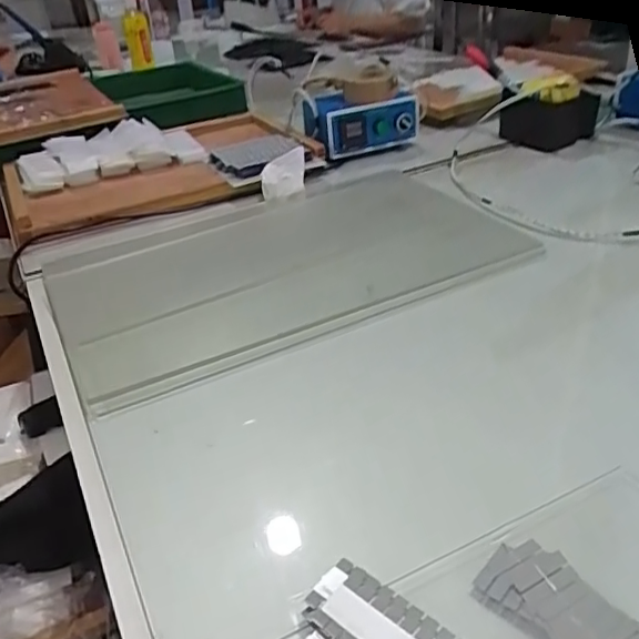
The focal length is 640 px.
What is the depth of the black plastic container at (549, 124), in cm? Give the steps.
Edges: (499, 129), (598, 115)
Real size: about 16.9 cm
Apparent size = sqrt((598 - 499)^2 + (129 - 115)^2) = 100 px
Distance = focal length * real size / apparent size = 640 * 16.9 / 100 = 108.2 cm
